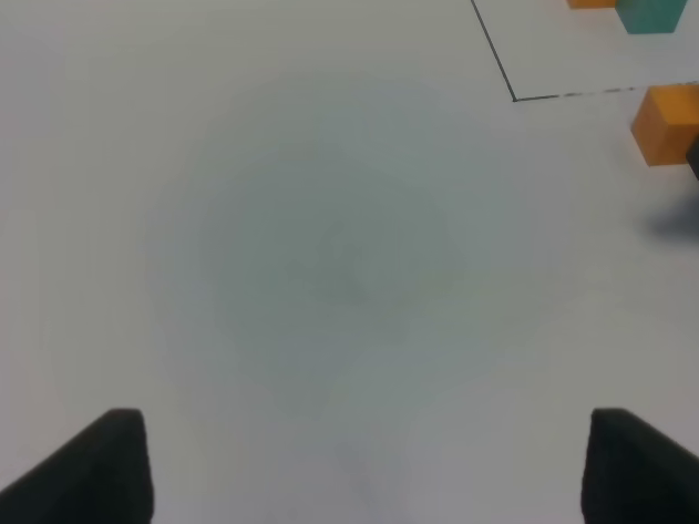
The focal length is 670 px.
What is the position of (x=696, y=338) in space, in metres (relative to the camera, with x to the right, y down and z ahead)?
(0.205, 0.045, 0.404)

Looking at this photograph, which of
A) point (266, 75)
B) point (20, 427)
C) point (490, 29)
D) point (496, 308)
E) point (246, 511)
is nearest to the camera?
point (246, 511)

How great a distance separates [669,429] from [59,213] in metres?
0.40

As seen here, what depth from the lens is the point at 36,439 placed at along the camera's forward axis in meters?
0.36

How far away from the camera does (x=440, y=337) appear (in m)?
0.40

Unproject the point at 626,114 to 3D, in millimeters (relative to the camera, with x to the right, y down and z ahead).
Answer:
(211, -112, 517)

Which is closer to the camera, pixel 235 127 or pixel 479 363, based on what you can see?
pixel 479 363

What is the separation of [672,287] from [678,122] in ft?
0.39

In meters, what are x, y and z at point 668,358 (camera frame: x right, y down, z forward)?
(0.185, 0.056, 0.396)

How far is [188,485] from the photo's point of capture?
34.9 centimetres

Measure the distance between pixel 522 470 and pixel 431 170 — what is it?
0.22 metres

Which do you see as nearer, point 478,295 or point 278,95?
point 478,295

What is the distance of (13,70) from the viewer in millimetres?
542

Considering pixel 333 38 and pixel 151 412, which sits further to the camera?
pixel 333 38

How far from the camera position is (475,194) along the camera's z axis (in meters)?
0.47

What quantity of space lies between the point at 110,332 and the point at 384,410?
0.17 m

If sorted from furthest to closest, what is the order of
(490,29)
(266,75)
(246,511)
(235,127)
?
1. (490,29)
2. (266,75)
3. (235,127)
4. (246,511)

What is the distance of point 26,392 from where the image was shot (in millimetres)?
379

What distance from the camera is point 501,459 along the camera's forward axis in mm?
359

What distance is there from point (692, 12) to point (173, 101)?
454 millimetres

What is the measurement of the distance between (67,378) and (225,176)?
17.3 centimetres

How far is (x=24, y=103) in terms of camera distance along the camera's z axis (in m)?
0.52

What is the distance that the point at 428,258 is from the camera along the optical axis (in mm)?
437
